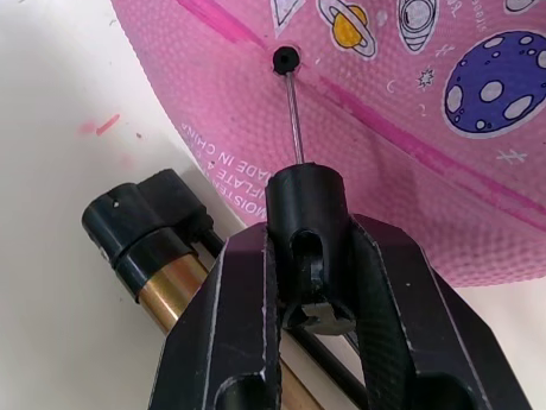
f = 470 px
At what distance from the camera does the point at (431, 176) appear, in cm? 10.9 cm, roughly.
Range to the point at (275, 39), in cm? Close to 12.2 cm.
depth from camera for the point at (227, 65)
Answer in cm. 12.6 cm.
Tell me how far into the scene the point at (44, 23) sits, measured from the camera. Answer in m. Maybe 0.251 m.
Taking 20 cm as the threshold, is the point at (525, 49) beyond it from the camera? No
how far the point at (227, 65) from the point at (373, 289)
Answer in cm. About 7.7 cm, straight-line.
